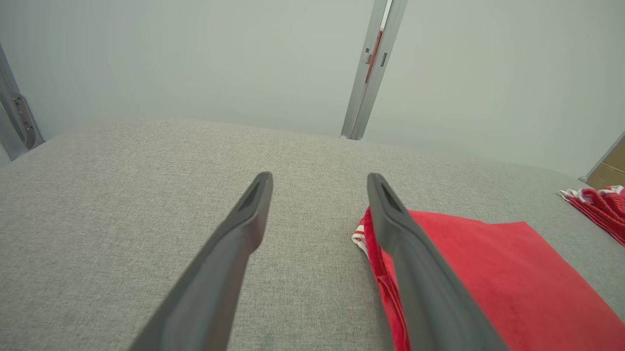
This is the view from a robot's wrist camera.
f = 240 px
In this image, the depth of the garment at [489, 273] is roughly 0.206 metres.
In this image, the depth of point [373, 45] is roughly 0.629 metres.
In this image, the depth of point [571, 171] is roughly 0.882 metres.
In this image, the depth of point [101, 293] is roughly 0.163 metres.
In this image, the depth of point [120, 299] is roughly 0.163 metres.
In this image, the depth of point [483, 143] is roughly 0.803 metres.
